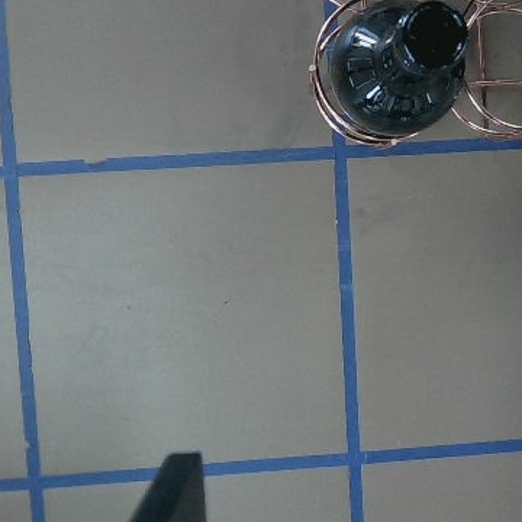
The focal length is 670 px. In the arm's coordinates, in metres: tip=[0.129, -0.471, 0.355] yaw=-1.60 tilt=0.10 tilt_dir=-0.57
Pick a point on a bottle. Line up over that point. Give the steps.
Bottle: pixel (400, 48)
Going straight down, the gripper lands at: (348, 286)
Error right in the picture ≈ 0.012 m
Error up in the picture ≈ 0.121 m
Picture right, in the arm's axes = (cos(yaw), sin(yaw)) = (cos(-1.60), sin(-1.60)) = (-0.029, -1.000)
Picture up, in the arm's axes = (-sin(yaw), cos(yaw)) = (1.000, -0.029)
Move = error right × picture right + error up × picture up = 0.012 × (-0.029, -1.000) + 0.121 × (1.000, -0.029) = (0.121, -0.016) m
Target = tip + move = (0.129, -0.471) + (0.121, -0.016) = (0.250, -0.487) m
Distance to move = √(0.121² + (-0.016)²) = 0.122 m
Lined up already (within 0.02 m)? 0.122 ≥ 0.02, so no
